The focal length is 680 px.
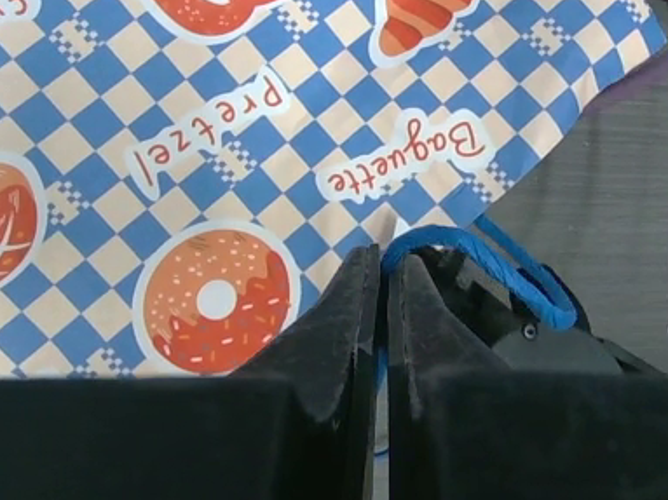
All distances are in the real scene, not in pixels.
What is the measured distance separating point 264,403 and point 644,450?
0.019m

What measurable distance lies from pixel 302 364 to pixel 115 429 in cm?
5.2

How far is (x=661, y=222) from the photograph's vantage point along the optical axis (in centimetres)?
42.1

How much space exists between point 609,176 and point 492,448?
416 mm

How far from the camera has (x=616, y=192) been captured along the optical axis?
41.4 centimetres

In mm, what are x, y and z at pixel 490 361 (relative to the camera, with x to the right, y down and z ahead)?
(20, 14, 89)

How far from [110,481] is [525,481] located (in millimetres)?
19

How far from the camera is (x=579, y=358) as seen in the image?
228 mm

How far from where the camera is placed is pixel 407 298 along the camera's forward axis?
0.111 metres

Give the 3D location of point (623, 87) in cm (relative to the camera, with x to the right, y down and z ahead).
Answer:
(18.2, -10.2, 41.0)

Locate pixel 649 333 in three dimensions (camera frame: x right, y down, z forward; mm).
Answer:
(200, 53, 425)

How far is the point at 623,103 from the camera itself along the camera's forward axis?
41.0cm

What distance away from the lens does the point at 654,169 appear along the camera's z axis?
1.368ft

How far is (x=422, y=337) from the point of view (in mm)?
95

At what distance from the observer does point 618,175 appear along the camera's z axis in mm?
413

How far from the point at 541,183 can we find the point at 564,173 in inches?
0.64

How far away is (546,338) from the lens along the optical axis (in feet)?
0.746
